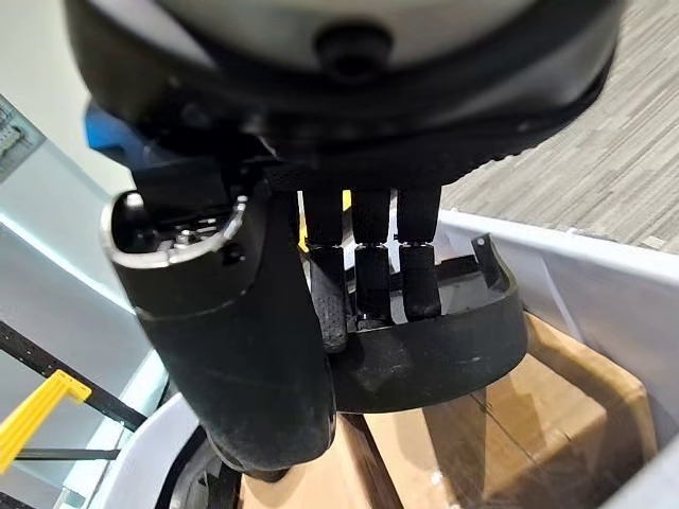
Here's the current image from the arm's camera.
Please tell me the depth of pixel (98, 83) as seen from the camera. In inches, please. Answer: 2 in
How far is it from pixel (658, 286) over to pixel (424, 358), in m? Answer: 0.14 m
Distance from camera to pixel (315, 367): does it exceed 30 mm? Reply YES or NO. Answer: YES
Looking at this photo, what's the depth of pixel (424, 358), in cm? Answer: 10 cm
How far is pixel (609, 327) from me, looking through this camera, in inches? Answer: 8 in
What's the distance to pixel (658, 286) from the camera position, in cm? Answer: 16 cm
